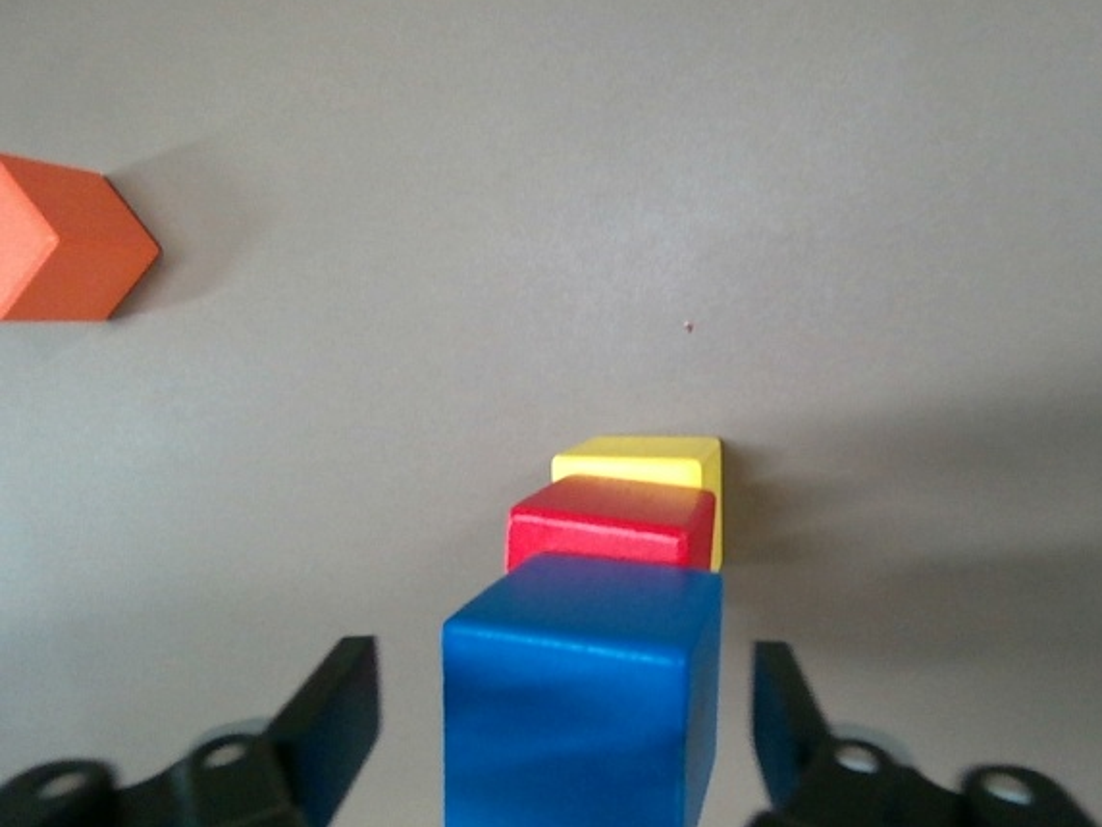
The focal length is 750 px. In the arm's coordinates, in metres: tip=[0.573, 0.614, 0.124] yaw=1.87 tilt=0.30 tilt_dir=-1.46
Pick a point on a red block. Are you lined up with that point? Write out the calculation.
Red block: at (588, 515)
Spot straight below the gripper: (572, 669)
Error right in the image ≈ -0.006 m, ignoring height (the point only appears right of the landing spot because of the viewpoint)
Error up in the image ≈ 0.027 m
Image right, in the arm's axes = (cos(yaw), sin(yaw)) = (cos(1.87), sin(1.87)) = (-0.295, 0.956)
Image up, in the arm's axes = (-sin(yaw), cos(yaw)) = (-0.956, -0.295)
Move = error right × image right + error up × image up = -0.006 × (-0.295, 0.956) + 0.027 × (-0.956, -0.295) = (-0.024, -0.014) m
Goal = tip + move = (0.573, 0.614) + (-0.024, -0.014) = (0.549, 0.600) m
Length of the move = √((-0.024)² + (-0.014)²) = 0.028 m
Lined up (within 0.02 m)? 0.028 ≥ 0.02, so no
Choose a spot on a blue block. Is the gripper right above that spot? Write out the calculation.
Blue block: at (584, 660)
Spot straight below the gripper: (572, 669)
Error right in the image ≈ 0.011 m
Error up in the image ≈ 0.013 m
Image right, in the arm's axes = (cos(yaw), sin(yaw)) = (cos(1.87), sin(1.87)) = (-0.295, 0.956)
Image up, in the arm's axes = (-sin(yaw), cos(yaw)) = (-0.956, -0.295)
Move = error right × image right + error up × image up = 0.011 × (-0.295, 0.956) + 0.013 × (-0.956, -0.295) = (-0.016, 0.007) m
Goal = tip + move = (0.573, 0.614) + (-0.016, 0.007) = (0.557, 0.621) m
Length of the move = √((-0.016)² + 0.007²) = 0.017 m
Lined up (within 0.02 m)? 0.017 < 0.02, so yes
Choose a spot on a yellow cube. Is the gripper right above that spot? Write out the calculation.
Yellow cube: at (669, 461)
Spot straight below the gripper: (572, 669)
Error right in the image ≈ 0.005 m
Error up in the image ≈ 0.035 m
Image right, in the arm's axes = (cos(yaw), sin(yaw)) = (cos(1.87), sin(1.87)) = (-0.295, 0.956)
Image up, in the arm's axes = (-sin(yaw), cos(yaw)) = (-0.956, -0.295)
Move = error right × image right + error up × image up = 0.005 × (-0.295, 0.956) + 0.035 × (-0.956, -0.295) = (-0.035, -0.006) m
Goal = tip + move = (0.573, 0.614) + (-0.035, -0.006) = (0.538, 0.608) m
Length of the move = √((-0.035)² + (-0.006)²) = 0.036 m
Lined up (within 0.02 m)? 0.036 ≥ 0.02, so no
